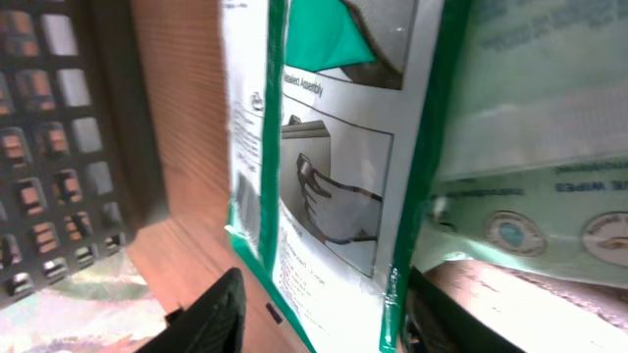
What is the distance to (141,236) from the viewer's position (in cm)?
45.1

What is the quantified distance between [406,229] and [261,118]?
79mm

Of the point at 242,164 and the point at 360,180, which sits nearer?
the point at 360,180

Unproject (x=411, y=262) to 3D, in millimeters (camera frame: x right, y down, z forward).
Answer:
(28, 24, 88)

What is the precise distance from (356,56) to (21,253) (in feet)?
0.937

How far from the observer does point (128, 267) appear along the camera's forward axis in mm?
723

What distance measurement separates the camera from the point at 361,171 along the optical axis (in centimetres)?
9.0

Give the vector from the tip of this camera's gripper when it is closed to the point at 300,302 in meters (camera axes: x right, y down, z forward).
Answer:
(-0.004, 0.019, 0.040)

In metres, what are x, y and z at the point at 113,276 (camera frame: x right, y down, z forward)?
(-0.440, 0.225, 0.702)

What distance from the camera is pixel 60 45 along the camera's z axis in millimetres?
226

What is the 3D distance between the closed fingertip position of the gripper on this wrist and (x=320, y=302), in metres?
0.030

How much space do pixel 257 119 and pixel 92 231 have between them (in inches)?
8.60

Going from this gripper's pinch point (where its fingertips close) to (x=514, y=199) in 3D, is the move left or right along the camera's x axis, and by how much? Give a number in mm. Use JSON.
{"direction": "right", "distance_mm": 42}

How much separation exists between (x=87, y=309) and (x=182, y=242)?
554 mm

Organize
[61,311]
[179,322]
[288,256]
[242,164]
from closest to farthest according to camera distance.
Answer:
[179,322], [288,256], [242,164], [61,311]

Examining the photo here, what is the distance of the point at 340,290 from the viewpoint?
0.110 meters

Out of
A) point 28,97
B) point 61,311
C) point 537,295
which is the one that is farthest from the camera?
point 61,311

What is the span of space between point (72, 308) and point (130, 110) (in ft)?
2.012

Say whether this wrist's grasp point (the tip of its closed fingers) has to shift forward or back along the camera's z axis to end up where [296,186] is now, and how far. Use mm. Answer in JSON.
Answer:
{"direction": "forward", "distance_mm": 22}

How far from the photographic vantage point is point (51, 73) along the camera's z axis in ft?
0.738

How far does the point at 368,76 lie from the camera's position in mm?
79

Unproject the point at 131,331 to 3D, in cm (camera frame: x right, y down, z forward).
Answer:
(-43.9, 38.5, 77.3)

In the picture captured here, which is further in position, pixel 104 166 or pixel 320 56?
pixel 104 166

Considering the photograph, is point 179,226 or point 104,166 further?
point 179,226

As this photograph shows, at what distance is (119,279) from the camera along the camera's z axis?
715 millimetres

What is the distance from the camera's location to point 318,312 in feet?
0.406
